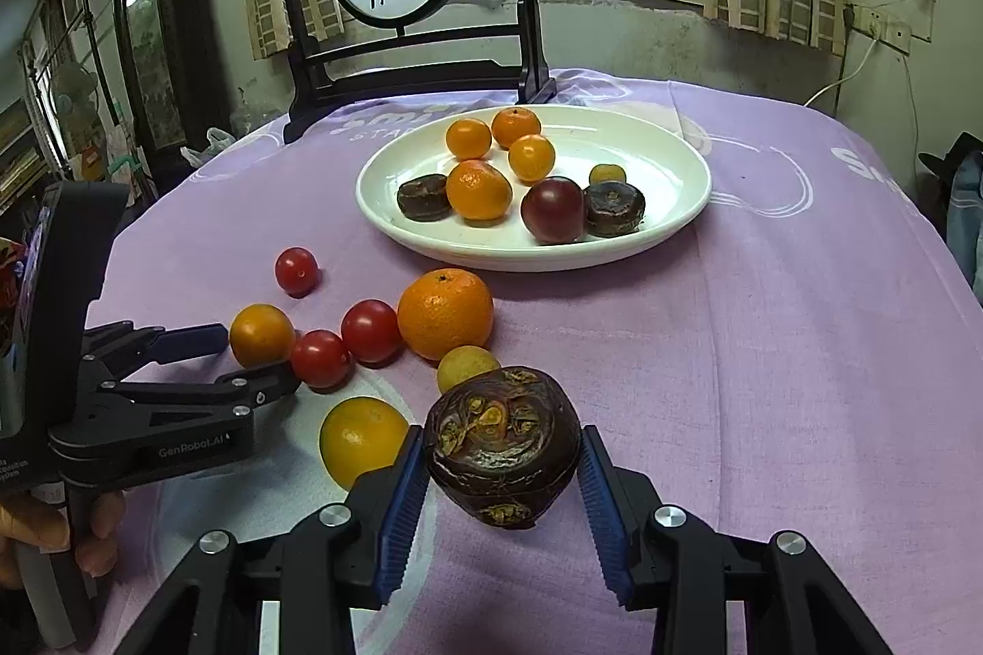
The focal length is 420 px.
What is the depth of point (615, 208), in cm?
23.9
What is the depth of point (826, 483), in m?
0.131
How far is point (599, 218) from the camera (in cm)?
24.3
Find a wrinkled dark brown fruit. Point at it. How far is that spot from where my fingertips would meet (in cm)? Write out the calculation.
Where the fingertips would meet: pixel (507, 446), depth ≈ 12.9 cm
Wrinkled dark brown fruit: pixel (503, 453), depth ≈ 10.1 cm
Forward = object depth - fingertip depth = 10.1 - 12.9 = -2.8 cm
Right of the fingertips ≈ -0.1 cm
Down from the fingertips ≈ -0.6 cm
Total distance = sqrt(forward^2 + right^2 + down^2) = sqrt((-2.8)^2 + (-0.1)^2 + (-0.6)^2) = 2.9 cm
